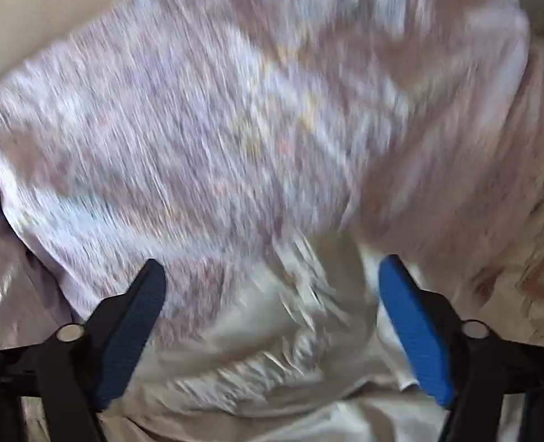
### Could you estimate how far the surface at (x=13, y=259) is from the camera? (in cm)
Around 25.3 centimeters.

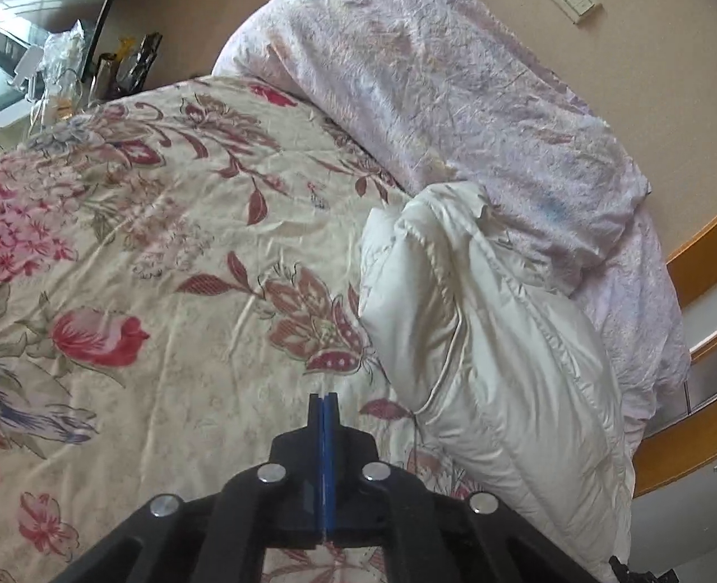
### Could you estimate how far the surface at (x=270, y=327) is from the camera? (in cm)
Around 19.4 centimeters.

